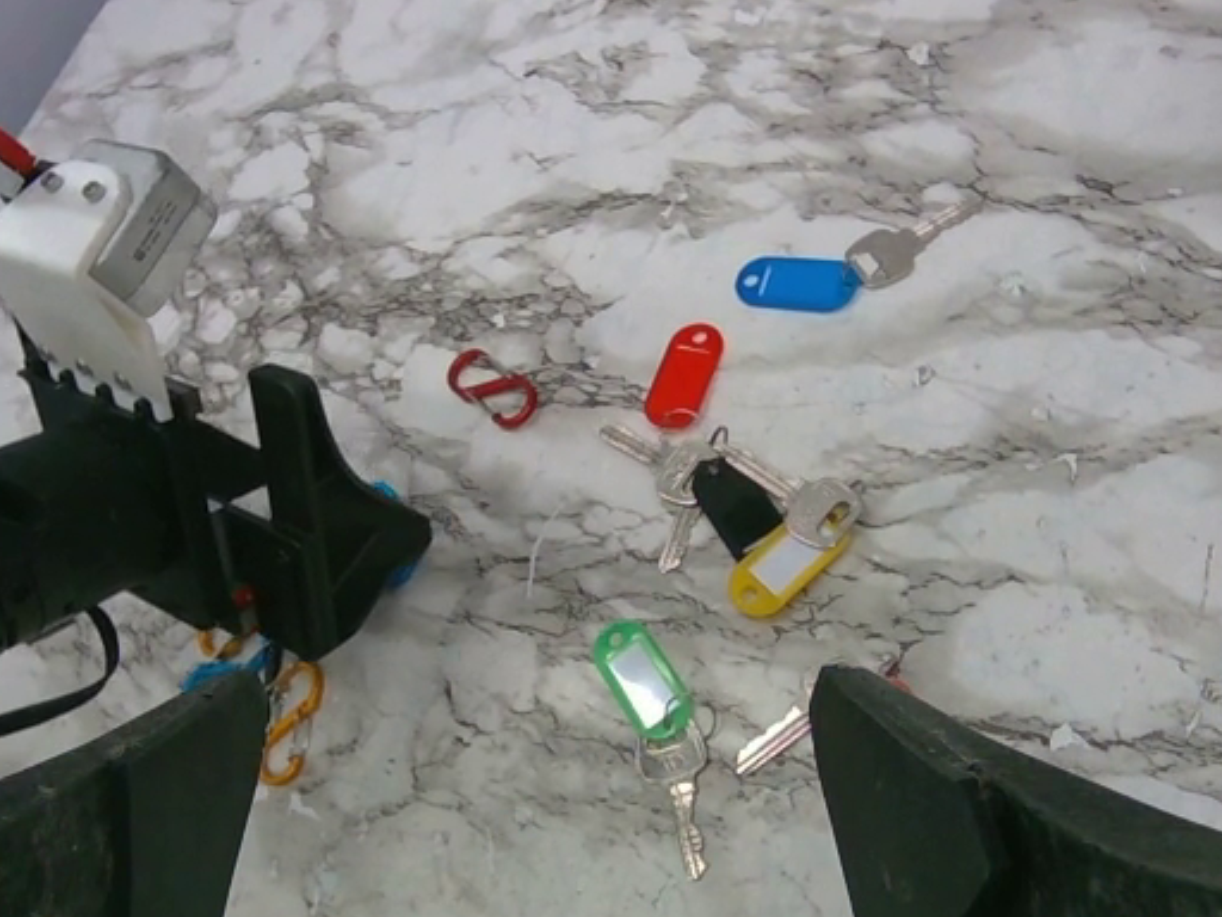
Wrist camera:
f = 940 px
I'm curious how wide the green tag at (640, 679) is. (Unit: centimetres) It measures about 2.2 centimetres.
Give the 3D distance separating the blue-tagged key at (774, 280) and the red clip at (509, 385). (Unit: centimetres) 11.6 centimetres
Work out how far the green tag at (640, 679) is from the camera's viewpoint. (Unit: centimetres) The camera is 33.3 centimetres from the green tag at (640, 679).
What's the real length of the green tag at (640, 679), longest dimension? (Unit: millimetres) Best guess, 47 millimetres.
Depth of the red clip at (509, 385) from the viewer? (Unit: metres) It's about 0.399 metres away.
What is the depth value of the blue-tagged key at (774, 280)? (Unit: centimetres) Depth: 36.8 centimetres.
